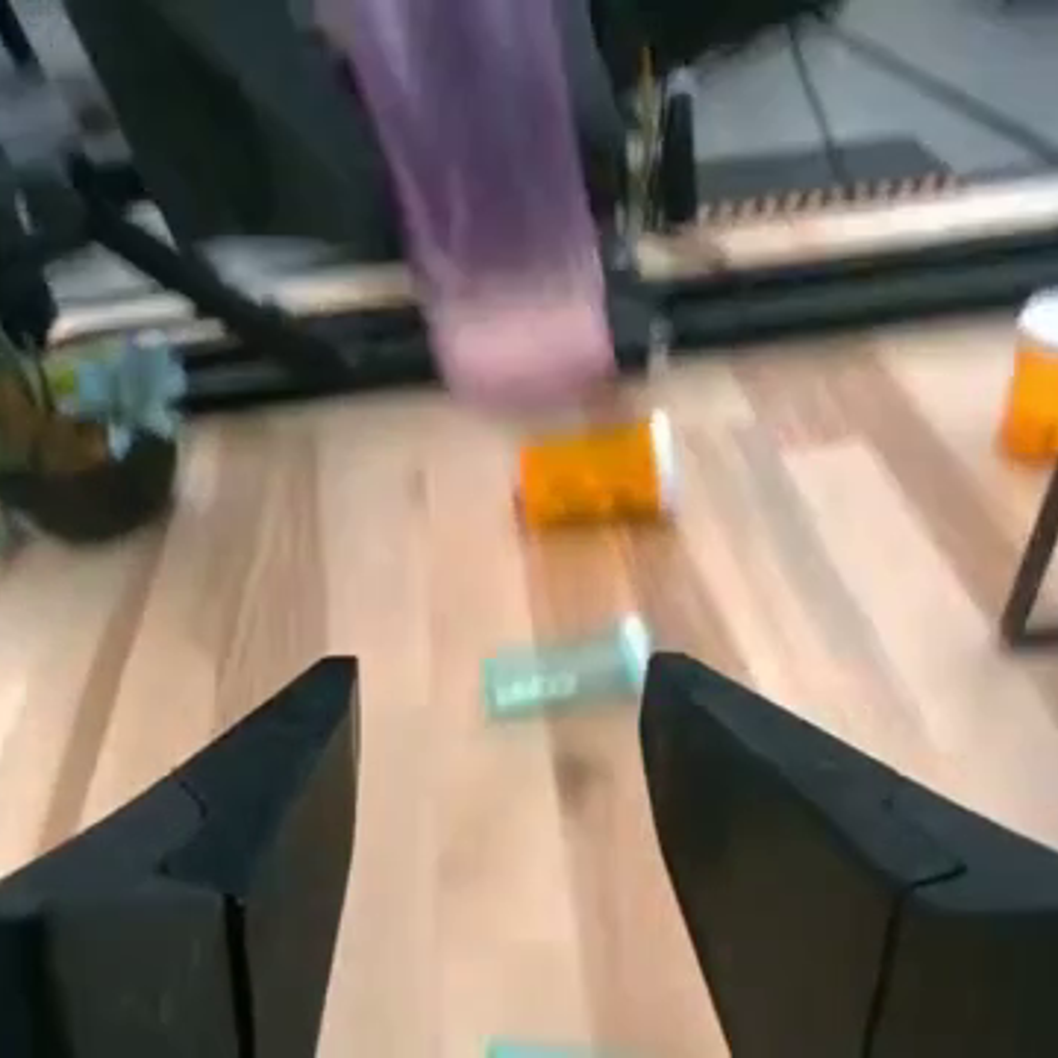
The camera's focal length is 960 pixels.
The orange bottle near <595, 468> — how wide is it in reality? Round it.
about 0.04 metres
what depth is the pink bottle near <456, 63> at
Round it.
about 0.09 metres
In this picture, how far from the camera is the orange bottle near <595, 468>? Round it.
about 0.44 metres
What would the orange bottle near <595, 468> measure tip to tip? Round it.
about 0.07 metres
